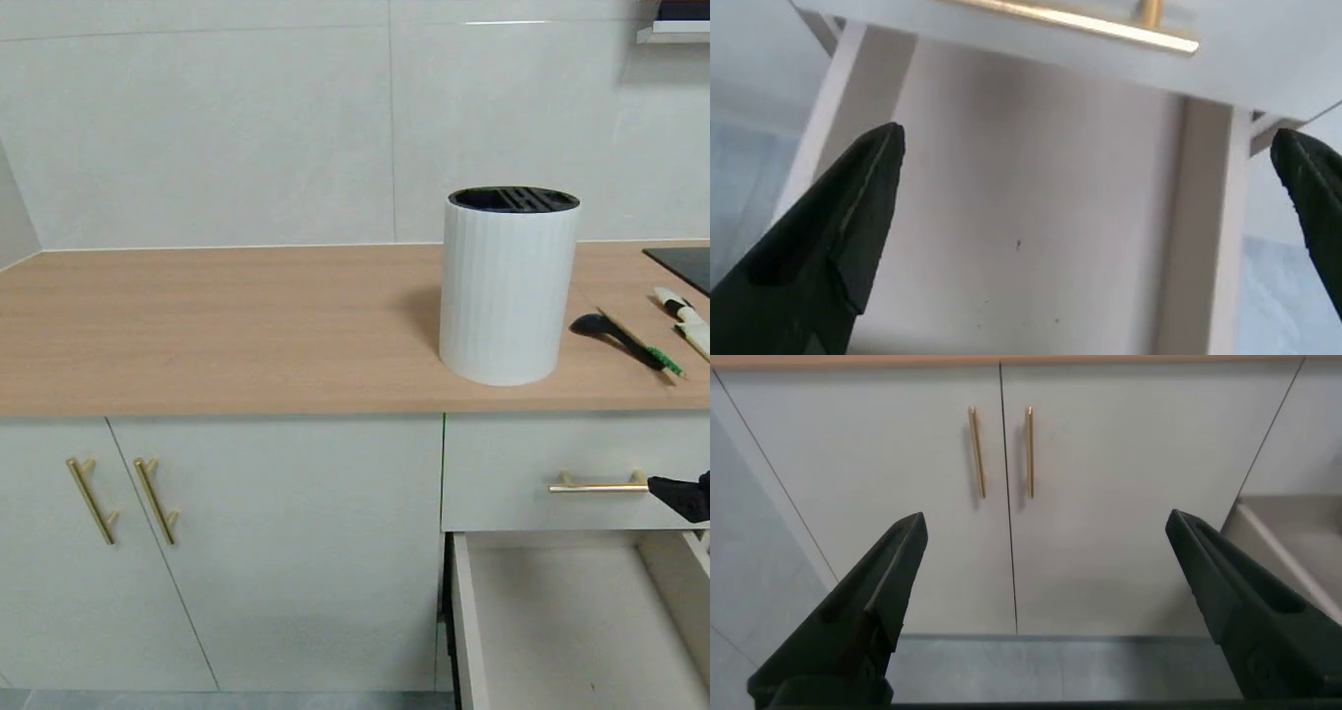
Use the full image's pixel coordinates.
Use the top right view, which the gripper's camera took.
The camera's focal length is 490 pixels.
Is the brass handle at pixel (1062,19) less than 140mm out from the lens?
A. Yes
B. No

B

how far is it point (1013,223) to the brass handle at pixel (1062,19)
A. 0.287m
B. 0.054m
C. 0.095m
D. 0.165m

A

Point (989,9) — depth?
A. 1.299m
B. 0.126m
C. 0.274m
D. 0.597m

C

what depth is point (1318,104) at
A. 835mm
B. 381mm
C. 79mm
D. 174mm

B

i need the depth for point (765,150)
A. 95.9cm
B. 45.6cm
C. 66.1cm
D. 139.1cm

A

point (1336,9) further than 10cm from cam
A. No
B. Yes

B

